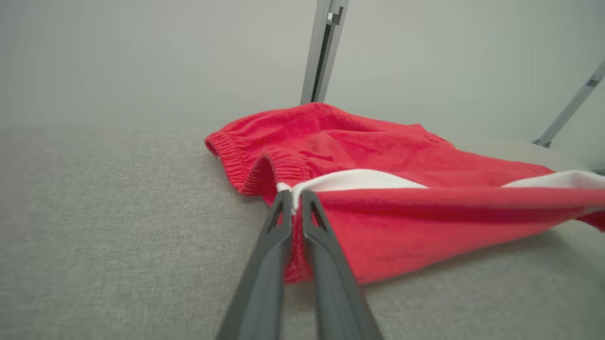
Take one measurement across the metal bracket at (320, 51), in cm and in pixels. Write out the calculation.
Physical size ~ 6.3 cm
Opposite edges: (309, 49), (335, 54)
Apparent size = sqrt((335 - 309)**2 + (54 - 49)**2) = 26 px
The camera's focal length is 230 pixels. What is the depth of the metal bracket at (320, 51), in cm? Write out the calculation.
Distance from the camera = focal length * physical size / apparent size = 230 * 6.3 / 26 = 55.7 cm
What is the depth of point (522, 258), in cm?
18.2
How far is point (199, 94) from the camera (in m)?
0.55
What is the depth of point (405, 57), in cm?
59.3
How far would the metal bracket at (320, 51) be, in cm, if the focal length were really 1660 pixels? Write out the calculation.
Distance from the camera = focal length * physical size / apparent size = 1660 * 6.3 / 26 = 402.2 cm
